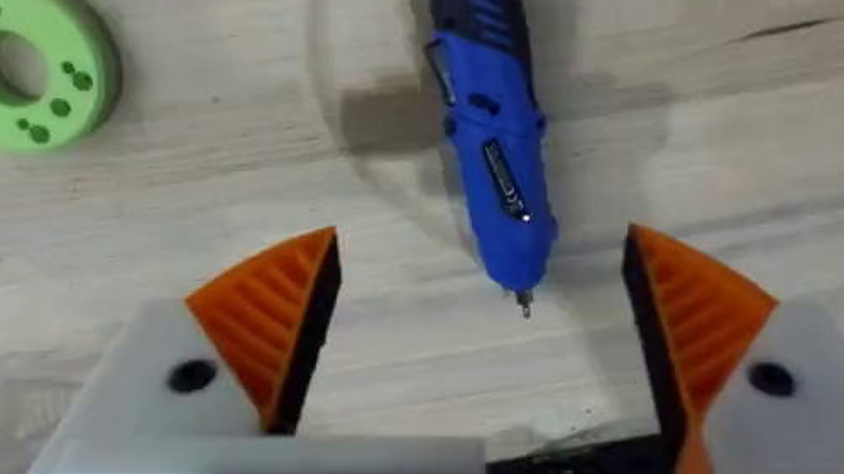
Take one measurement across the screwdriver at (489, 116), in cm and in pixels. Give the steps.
Real span: about 5.0 cm
Endpoints: (445, 125), (538, 107)
Span in pixels = sqrt((538 - 445)^2 + (125 - 107)^2) = 95 px
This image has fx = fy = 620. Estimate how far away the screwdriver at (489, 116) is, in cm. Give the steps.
Distance = focal length * real span / span in pixels = 620 * 5.0 / 95 = 32.6 cm
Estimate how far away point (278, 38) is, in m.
0.335
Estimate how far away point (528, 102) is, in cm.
32.4
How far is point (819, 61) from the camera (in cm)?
36.3
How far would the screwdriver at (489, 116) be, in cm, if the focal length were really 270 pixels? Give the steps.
Distance = focal length * real span / span in pixels = 270 * 5.0 / 95 = 14.2 cm
